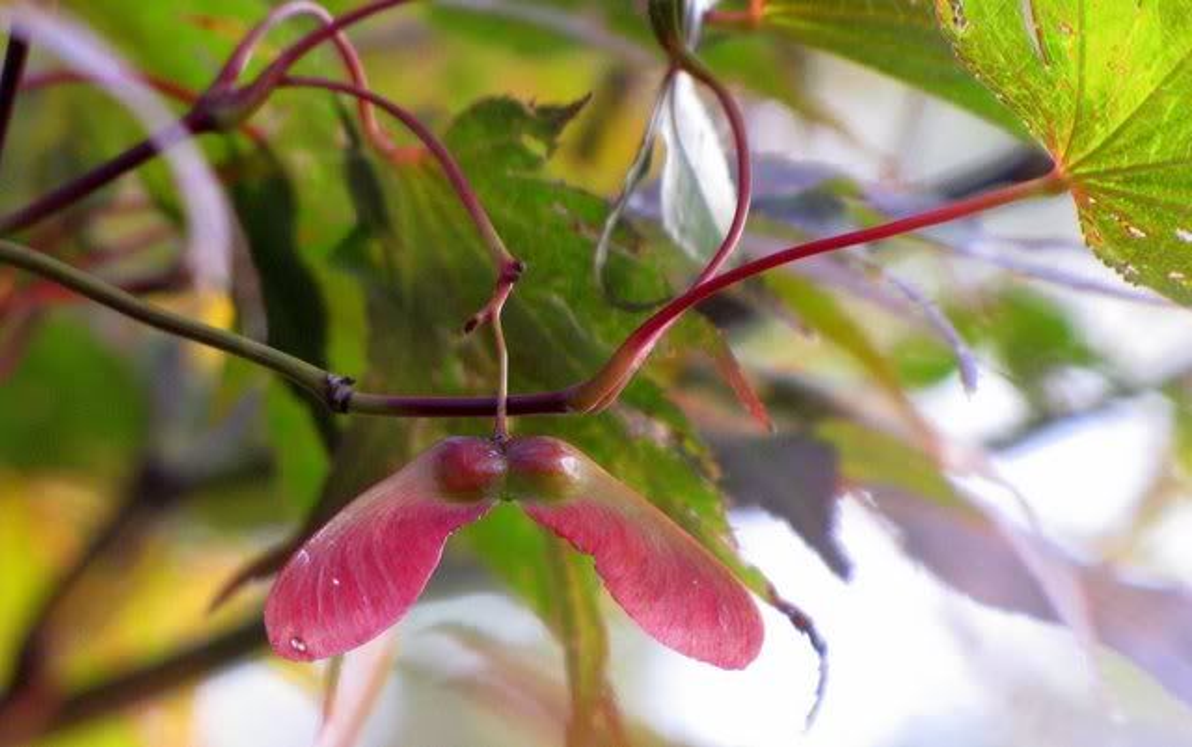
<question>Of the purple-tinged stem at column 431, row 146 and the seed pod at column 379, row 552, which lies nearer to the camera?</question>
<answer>The nearer one is the seed pod.</answer>
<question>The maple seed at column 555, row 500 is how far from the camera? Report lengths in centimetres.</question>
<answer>The maple seed at column 555, row 500 sits about 14.1 centimeters away.</answer>
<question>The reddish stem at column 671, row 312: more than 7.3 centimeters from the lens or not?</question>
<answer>Yep.</answer>
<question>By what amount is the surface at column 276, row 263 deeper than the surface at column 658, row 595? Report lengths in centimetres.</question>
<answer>6.1 centimeters.</answer>
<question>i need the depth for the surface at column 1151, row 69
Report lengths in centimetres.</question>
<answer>Roughly 15.4 centimeters from the viewpoint.</answer>
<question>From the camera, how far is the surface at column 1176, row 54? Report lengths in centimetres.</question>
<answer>The surface at column 1176, row 54 sits about 15.3 centimeters away.</answer>
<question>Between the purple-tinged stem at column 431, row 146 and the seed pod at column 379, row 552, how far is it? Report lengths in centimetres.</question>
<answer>About 4.2 centimeters apart.</answer>
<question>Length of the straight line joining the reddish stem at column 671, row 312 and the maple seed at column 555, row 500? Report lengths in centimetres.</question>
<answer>About 1.4 centimeters, straight-line.</answer>
